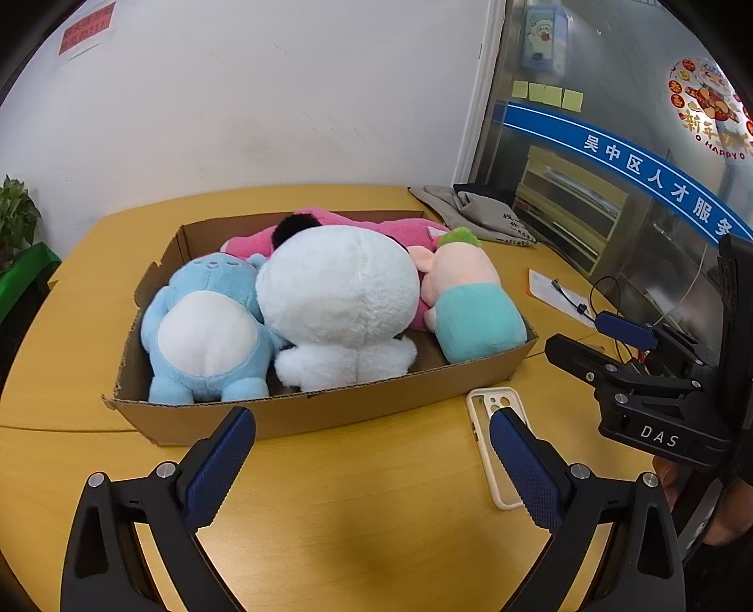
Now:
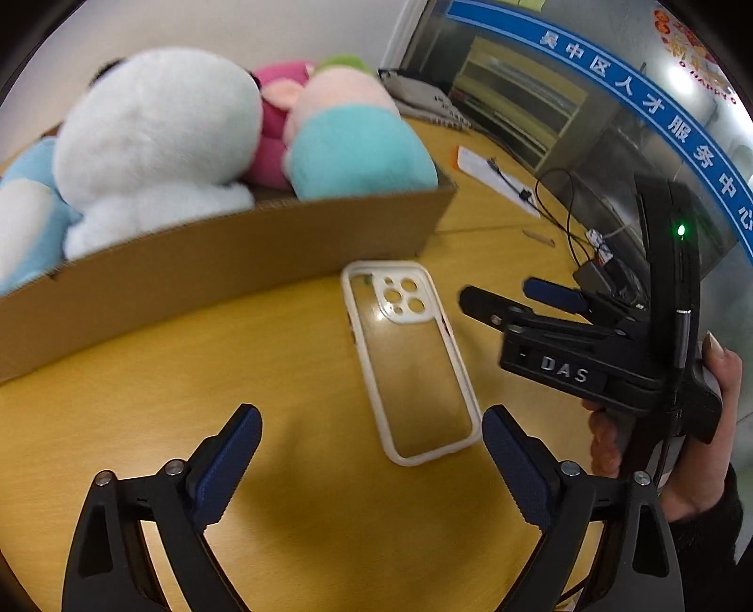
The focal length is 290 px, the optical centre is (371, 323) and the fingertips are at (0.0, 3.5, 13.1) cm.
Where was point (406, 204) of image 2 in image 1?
[510, 356]
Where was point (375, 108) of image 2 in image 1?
[489, 284]
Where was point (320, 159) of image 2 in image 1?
[464, 330]
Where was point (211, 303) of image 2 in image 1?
[386, 414]
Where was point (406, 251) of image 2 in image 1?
[502, 377]
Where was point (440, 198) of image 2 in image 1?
[528, 347]
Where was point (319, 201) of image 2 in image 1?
[468, 362]
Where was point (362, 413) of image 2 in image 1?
[481, 480]
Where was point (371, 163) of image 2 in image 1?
[494, 335]
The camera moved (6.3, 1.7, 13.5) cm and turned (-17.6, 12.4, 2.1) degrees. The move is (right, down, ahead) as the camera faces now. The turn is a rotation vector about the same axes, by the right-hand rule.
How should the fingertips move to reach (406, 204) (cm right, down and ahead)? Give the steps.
Match in image 1: (510, 356)
Lens distortion: too large to triangulate
Depth ≈ 18.3 cm
Right of the camera ≈ 2.4 cm
Down from the camera ≈ -8.1 cm
Offset = (right, down, depth) - fingertips = (2.4, -8.1, 18.3) - (0.0, 3.5, 13.1) = (2.4, -11.6, 5.2) cm
Is that point where the fingertips would close? no
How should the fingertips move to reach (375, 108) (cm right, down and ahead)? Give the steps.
Match in image 1: (489, 284)
Lens distortion: too large to triangulate
Depth ≈ 17.0 cm
Right of the camera ≈ 0.3 cm
Down from the camera ≈ -15.8 cm
Offset = (right, down, depth) - fingertips = (0.3, -15.8, 17.0) - (0.0, 3.5, 13.1) = (0.3, -19.3, 3.9) cm
Is that point where the fingertips would close? no
